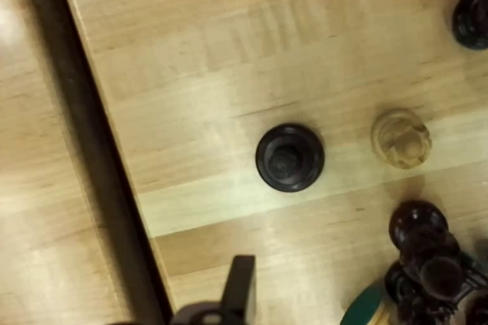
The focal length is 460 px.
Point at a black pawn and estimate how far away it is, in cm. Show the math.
Pixel: (289, 149)
Edge pixels: (255, 157), (324, 157)
Apparent size = 324 - 255 = 69 px
Actual size ≈ 3.5 cm
Distance = focal length · actual size / apparent size = 460 · 3.5 / 69 = 23.3 cm
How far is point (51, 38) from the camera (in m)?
0.254
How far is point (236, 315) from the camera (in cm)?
11.9
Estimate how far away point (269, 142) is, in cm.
23.7
